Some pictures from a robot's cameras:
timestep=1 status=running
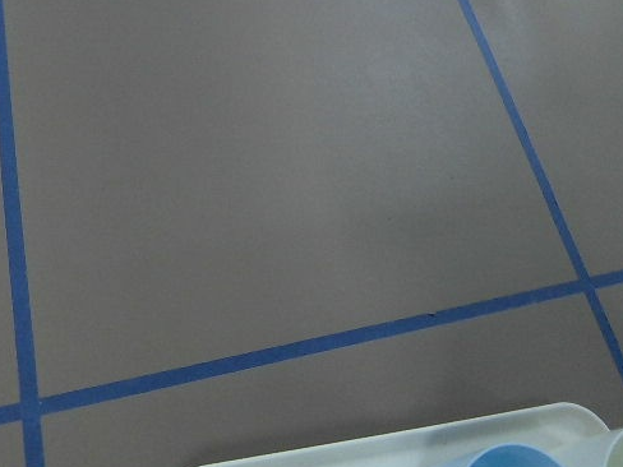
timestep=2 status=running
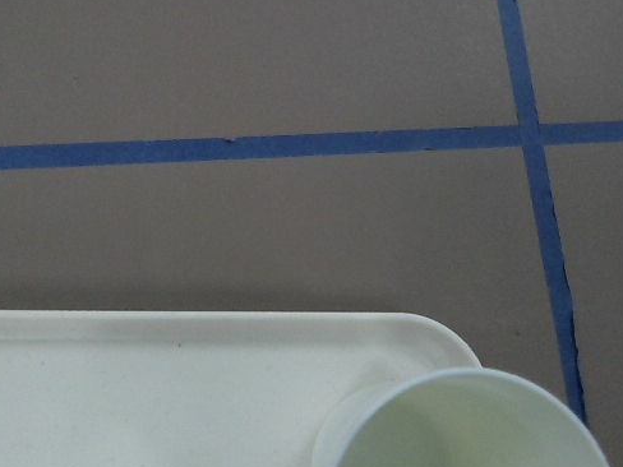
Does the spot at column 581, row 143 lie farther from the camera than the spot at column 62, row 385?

yep

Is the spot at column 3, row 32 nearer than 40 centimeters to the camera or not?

yep

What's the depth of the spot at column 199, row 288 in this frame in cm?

23.4 centimeters

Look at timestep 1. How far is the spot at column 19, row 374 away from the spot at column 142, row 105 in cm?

20.3 centimeters

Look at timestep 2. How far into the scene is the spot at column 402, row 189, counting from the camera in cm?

25.2 centimeters

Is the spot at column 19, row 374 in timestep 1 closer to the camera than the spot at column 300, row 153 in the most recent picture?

nope

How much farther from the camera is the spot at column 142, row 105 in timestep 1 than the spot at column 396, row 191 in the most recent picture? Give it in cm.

18.2 centimeters

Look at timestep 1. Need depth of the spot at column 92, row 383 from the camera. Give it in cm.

35.9 centimeters

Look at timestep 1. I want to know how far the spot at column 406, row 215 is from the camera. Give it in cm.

45.2 centimeters

